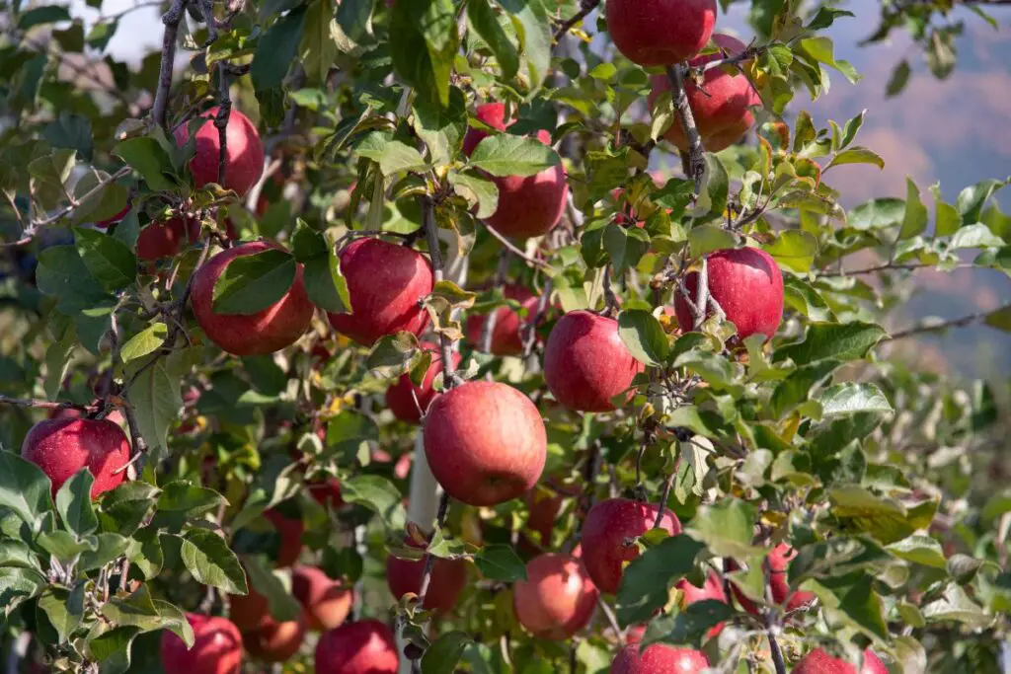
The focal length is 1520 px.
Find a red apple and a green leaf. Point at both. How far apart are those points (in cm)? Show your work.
Red apple: pixel (485, 443), depth ≈ 104.8 cm
Green leaf: pixel (833, 342), depth ≈ 100.2 cm
Difference in the image plane ≈ 24.1 cm
Depth difference = 104.8 − 100.2 = 4.6 cm
Distance = √(difference in the image plane² + depth difference²) = √(24.1² + 4.6²) = 24.5 cm
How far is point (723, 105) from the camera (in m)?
1.242
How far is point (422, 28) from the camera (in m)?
0.933
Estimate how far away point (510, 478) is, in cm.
107.1
